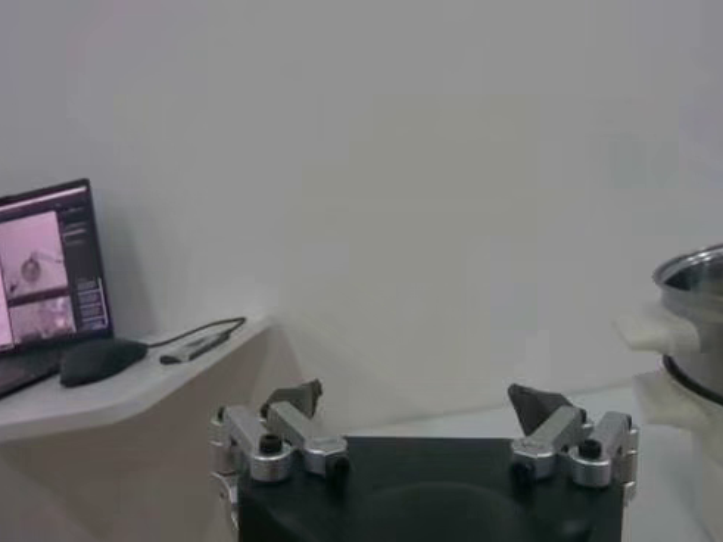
Q1. What is the depth value of the laptop near (5, 279)?
a) 17.9 inches
b) 31.8 inches
A1. b

Q2. how far apart the laptop near (5, 279) and pixel (262, 336)
a) 8.0 inches
b) 1.8 inches
c) 16.5 inches
d) 3.8 inches
A2. c

Q3. Which one is less deep in the scene, pixel (716, 510) or pixel (486, 283)?
a) pixel (486, 283)
b) pixel (716, 510)
A3. b

Q4. How far back from the lens is pixel (538, 72)?
a) 82.7 inches
b) 46.0 inches
c) 25.6 inches
A4. c

Q5. Can you tell if pixel (439, 139) is closer to the camera than pixel (115, 414)?
a) No
b) Yes
A5. a

Q6. What's the distance from my viewpoint to pixel (355, 364)?
a) 7.7 inches
b) 3.9 inches
c) 15.1 inches
d) 29.8 inches
A6. d

Q7. Looking at this photo, what's the depth of pixel (262, 336)?
a) 30.8 inches
b) 15.7 inches
c) 4.0 inches
d) 8.0 inches
A7. a

